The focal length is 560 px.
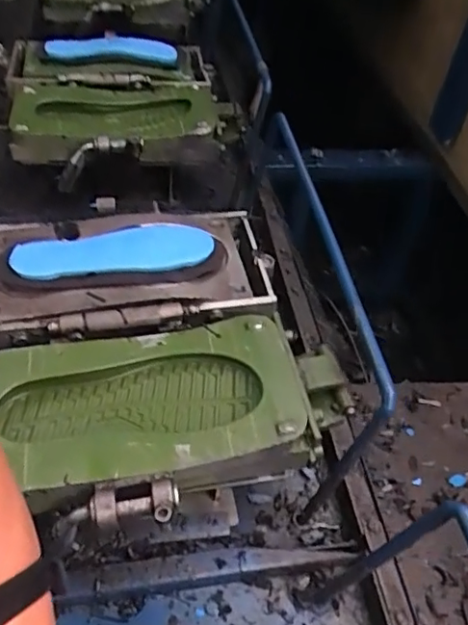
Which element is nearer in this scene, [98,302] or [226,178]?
[98,302]

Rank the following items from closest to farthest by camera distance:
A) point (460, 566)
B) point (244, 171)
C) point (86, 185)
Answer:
point (460, 566)
point (86, 185)
point (244, 171)

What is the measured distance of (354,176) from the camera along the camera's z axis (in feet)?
4.826

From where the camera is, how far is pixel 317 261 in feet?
5.184

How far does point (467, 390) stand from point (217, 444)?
65.1cm

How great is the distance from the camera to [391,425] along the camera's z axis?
0.925 meters

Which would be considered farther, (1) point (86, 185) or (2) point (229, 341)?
(1) point (86, 185)

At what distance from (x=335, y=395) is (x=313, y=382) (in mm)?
29

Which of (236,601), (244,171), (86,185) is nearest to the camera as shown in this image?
(236,601)

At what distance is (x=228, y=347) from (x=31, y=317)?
0.227 m

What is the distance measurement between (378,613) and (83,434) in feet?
1.212

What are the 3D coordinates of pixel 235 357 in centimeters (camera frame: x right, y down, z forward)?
(0.1, 5.0, 61.8)

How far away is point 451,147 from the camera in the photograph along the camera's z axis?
1.330 metres

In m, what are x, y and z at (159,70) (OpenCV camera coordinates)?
(-0.136, -0.439, 1.026)

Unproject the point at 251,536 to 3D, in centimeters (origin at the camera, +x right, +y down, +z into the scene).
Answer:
(2.1, 26.3, 66.2)

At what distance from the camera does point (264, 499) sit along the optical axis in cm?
69.0

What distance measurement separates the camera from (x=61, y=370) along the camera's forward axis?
60.4 cm

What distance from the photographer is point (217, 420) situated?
58.6 cm

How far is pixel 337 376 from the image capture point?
0.589 m

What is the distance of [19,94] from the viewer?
0.956 meters

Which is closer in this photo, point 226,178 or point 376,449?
point 376,449

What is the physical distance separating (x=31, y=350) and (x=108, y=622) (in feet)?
0.969

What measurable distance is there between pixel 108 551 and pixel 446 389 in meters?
0.664
